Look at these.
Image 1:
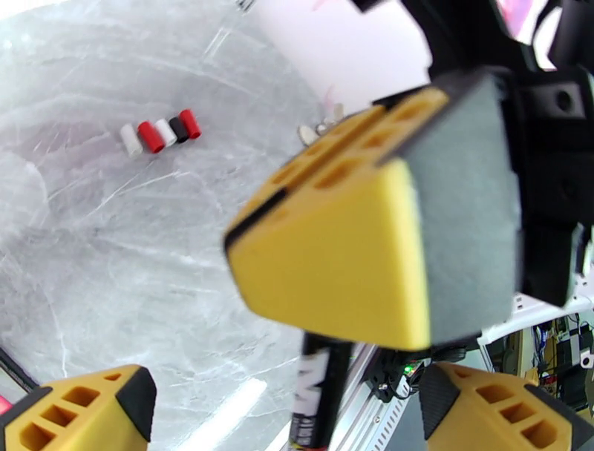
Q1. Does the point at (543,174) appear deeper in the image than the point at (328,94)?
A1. No.

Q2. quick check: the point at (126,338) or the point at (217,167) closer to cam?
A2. The point at (126,338).

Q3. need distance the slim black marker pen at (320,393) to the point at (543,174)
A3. 0.085 m.

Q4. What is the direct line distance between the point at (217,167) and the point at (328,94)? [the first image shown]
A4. 0.391 m.

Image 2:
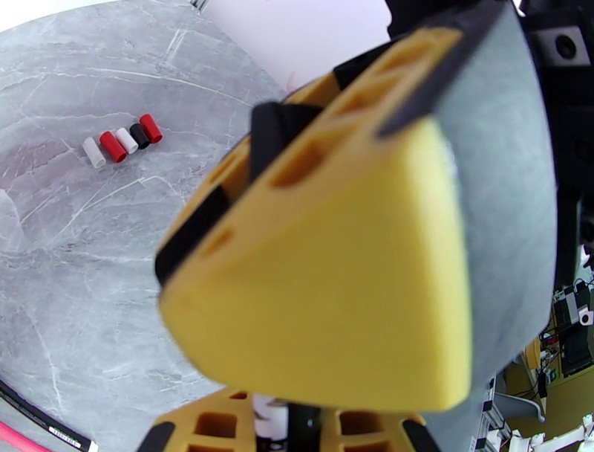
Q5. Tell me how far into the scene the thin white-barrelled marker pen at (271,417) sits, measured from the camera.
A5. 0.054 m.

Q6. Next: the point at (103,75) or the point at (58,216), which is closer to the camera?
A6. The point at (58,216).

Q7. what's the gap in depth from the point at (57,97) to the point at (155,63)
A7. 0.127 m.

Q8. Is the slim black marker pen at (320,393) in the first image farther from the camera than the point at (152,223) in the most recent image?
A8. No.

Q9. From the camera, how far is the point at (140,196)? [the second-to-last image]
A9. 0.290 m.

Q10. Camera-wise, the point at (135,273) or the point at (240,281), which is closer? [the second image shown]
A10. The point at (240,281).

